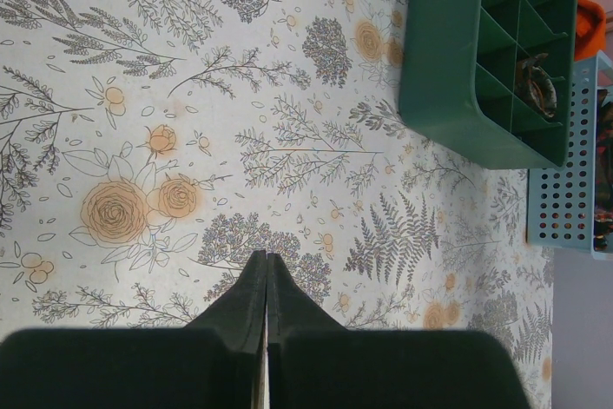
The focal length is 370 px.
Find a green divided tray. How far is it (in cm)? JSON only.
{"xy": [471, 36], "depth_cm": 32.4}
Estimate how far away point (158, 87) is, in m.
0.244
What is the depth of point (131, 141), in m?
0.234
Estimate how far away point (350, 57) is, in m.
0.350
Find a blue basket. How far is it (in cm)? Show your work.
Location: (560, 187)
Endpoints: (578, 248), (587, 59)
Apparent size = sqrt((587 - 578)**2 + (248 - 59)**2) = 189 px
Physical size ~ 27.1 cm
Depth = focal length * physical size / apparent size = 370 * 27.1 / 189 = 53.1 cm
